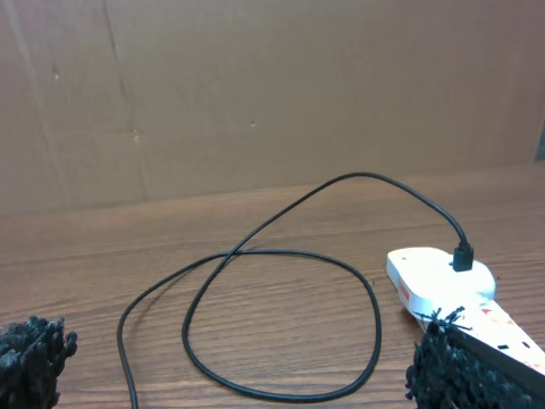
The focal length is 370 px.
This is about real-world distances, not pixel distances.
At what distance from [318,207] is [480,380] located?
0.489m

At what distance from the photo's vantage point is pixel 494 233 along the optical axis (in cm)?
46.6

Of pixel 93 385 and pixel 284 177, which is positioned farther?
pixel 284 177

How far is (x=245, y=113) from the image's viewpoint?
587 millimetres

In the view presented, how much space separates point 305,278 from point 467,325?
0.161m

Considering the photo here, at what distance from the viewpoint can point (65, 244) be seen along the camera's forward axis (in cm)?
51.7

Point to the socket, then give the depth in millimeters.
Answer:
(442, 282), 306 millimeters

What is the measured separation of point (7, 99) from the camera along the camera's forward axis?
0.549m

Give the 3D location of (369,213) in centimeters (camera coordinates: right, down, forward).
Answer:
(13.7, 1.2, 53.6)

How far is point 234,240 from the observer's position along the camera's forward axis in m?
0.495

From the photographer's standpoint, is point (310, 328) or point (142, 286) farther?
point (142, 286)

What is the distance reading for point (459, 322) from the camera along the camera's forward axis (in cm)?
30.7

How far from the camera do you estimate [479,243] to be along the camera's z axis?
0.449 m

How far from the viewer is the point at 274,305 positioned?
1.238 ft

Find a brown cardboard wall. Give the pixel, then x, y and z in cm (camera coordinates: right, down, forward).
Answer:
(259, 92), at (-2.1, -17.5, 57.5)

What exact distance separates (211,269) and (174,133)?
0.863ft

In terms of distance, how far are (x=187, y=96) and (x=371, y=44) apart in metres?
0.288

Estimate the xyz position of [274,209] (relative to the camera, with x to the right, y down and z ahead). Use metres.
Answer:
(0.001, 0.008, 0.566)

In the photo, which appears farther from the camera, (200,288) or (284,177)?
(284,177)
